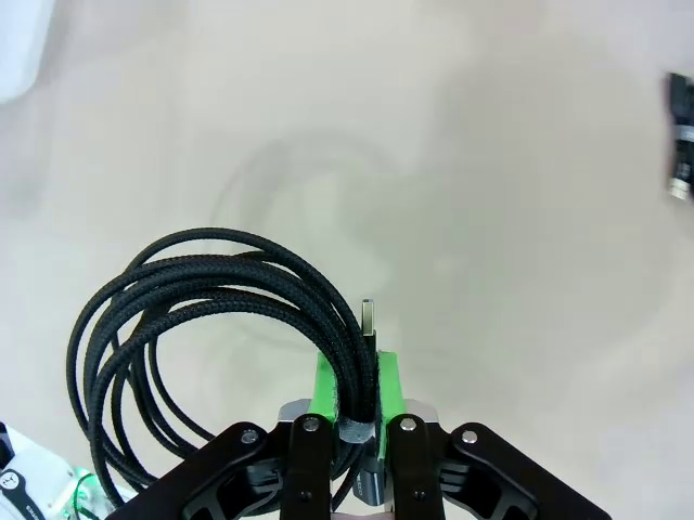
(1) Depth of the spot at pixel column 606, row 29 from the viewer? In m, please. Just the number.
Solution: 0.188
(2) What's the z-distance of the spot at pixel column 274, row 213 from the camera? In m, please. Just the number.
Solution: 0.236
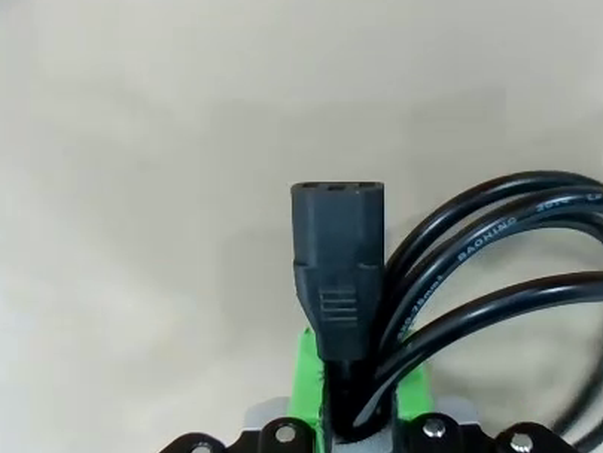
(3) Depth of the spot at pixel column 495, row 2 from the viewer? In m, please. Just the number.
Solution: 0.146
(4) What's the z-distance of the black plug at pixel column 334, row 246 from the camera? In m, please. Just the number.
Solution: 0.124
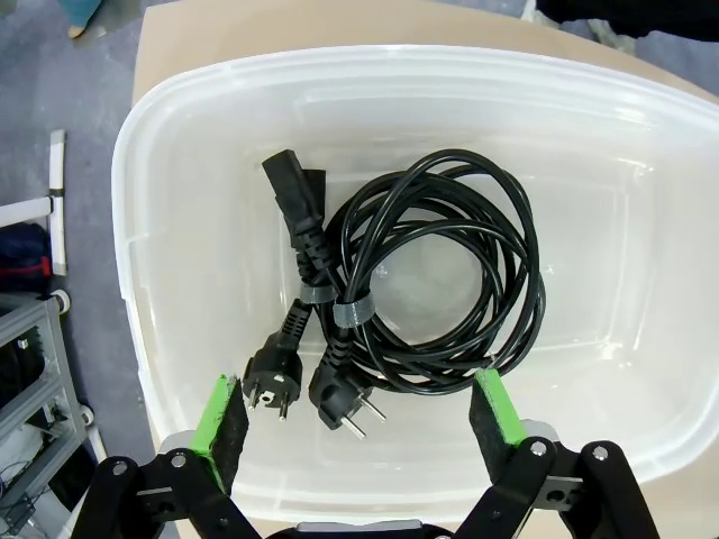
(5) Depth of the spot at pixel column 120, row 492 from the viewer? In m, please. Just the number.
Solution: 0.077
(6) What's the z-distance of the spot at pixel column 519, row 411 from the camera? In m, please. Just the number.
Solution: 0.248
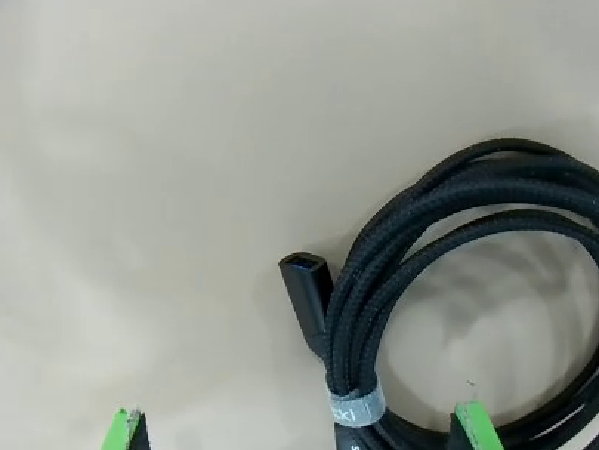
(7) Depth of the grey strap at pixel column 351, row 409 from the viewer? In m, please. Just the number.
Solution: 0.156
(8) What's the z-distance of the spot at pixel column 154, row 55 from the camera? In m, please. Just the number.
Solution: 0.158
